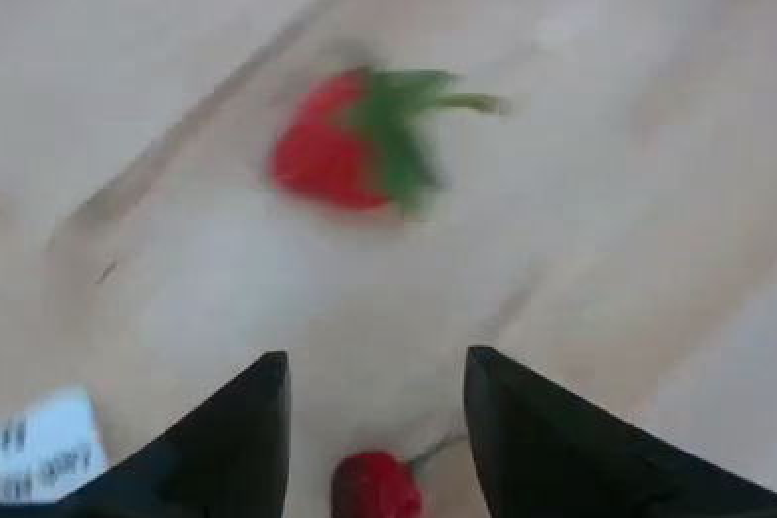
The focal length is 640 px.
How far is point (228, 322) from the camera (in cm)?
15.7
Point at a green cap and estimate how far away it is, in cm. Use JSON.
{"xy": [397, 141], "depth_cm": 13.1}
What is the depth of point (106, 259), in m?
0.158
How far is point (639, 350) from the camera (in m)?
0.160
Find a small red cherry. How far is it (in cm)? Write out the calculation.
Location: (373, 497)
Edge pixels: (346, 457), (423, 498)
Apparent span = √((423 − 346)² + (498 − 457)²) = 87 px
Actual span ≈ 2.0 cm
Distance from the camera = focal length × actual span / apparent span = 640 × 2.0 / 87 = 14.7 cm
